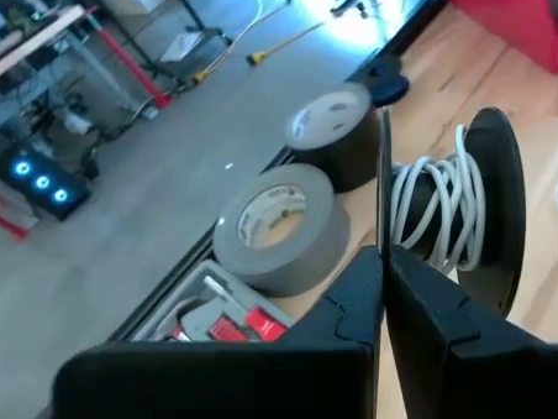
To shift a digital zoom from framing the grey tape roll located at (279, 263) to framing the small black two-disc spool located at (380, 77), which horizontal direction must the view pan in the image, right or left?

right

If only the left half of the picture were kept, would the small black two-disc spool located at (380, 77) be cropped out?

yes

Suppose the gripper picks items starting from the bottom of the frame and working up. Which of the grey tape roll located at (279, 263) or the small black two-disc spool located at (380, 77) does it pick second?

the small black two-disc spool

